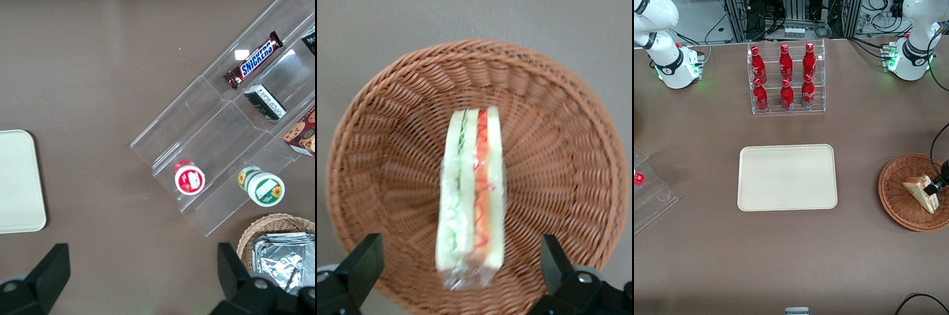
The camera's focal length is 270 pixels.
The woven basket near (559, 121): how far above or below the gripper axis, as the wrist camera sees it? Give it in m. Round it. Positive means up.
0.06

By how much, and which way, is the woven basket near (559, 121) off to the side of the gripper? Give it in m. Round it. Positive means left.
-0.09

Suppose you drive the end effector forward by 0.027 m. Would you still come up short of the sandwich near (471, 190)? Yes or no?
Yes

Report the depth value at the woven basket near (559, 121). Give it in m. Round it.
0.28

